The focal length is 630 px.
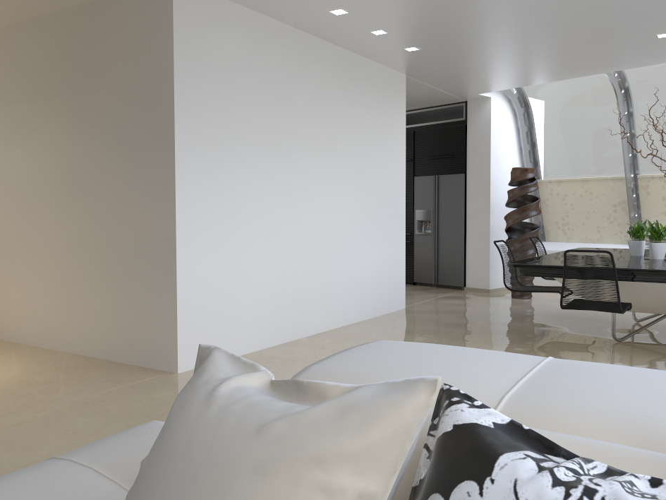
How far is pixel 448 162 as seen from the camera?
9.81m

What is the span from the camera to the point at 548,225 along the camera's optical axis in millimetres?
10113

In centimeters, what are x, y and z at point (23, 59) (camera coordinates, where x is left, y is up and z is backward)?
(275, 169, -554)

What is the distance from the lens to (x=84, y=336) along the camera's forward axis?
525 cm

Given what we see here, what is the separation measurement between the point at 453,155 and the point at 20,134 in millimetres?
6261

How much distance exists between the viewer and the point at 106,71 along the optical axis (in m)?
4.94

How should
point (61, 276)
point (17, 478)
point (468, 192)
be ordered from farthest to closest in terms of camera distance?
point (468, 192)
point (61, 276)
point (17, 478)

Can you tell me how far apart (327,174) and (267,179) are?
968 millimetres

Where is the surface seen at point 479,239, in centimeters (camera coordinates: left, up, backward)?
(-221, 16, -946)

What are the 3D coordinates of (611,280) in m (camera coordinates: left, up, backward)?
(-2.20, -0.24, -4.94)

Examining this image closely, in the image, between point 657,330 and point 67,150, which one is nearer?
point 67,150

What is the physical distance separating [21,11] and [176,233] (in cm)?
250

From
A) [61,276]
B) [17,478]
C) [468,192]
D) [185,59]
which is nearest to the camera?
[17,478]

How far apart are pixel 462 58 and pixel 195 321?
4233 mm

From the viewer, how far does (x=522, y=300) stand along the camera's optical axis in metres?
8.57

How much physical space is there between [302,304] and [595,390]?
4894mm

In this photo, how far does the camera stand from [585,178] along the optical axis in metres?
9.40

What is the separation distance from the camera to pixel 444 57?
6.87m

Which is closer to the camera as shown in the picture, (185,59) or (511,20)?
(185,59)

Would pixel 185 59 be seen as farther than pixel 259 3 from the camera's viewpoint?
No

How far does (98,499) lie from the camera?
157 cm

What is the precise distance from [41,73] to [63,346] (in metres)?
2.37

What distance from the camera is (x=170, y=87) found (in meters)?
4.56
